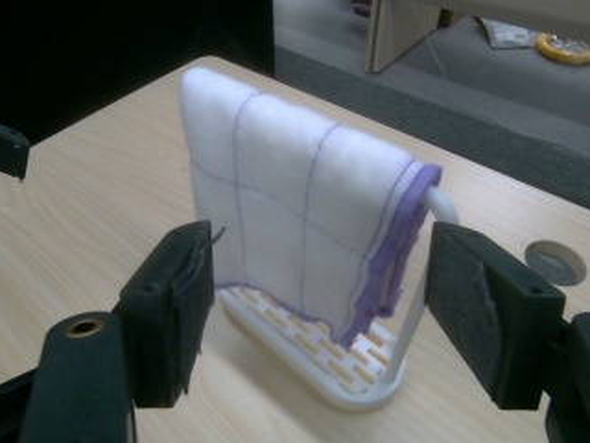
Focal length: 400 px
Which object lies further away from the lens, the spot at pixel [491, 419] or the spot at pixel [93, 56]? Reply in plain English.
As for the spot at pixel [491, 419] and the spot at pixel [93, 56], the farther away is the spot at pixel [93, 56].
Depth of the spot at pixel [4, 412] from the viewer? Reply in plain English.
The camera is separated from the spot at pixel [4, 412] by 2 inches.
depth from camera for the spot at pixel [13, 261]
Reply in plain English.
In camera coordinates, the spot at pixel [13, 261] has a depth of 15 inches.
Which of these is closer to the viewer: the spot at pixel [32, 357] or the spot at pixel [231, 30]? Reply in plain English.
Comparing the spot at pixel [32, 357] with the spot at pixel [231, 30], the nearer to the camera is the spot at pixel [32, 357].
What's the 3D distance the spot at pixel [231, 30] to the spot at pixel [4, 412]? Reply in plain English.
The distance of the spot at pixel [231, 30] from the spot at pixel [4, 412] is about 62 inches.
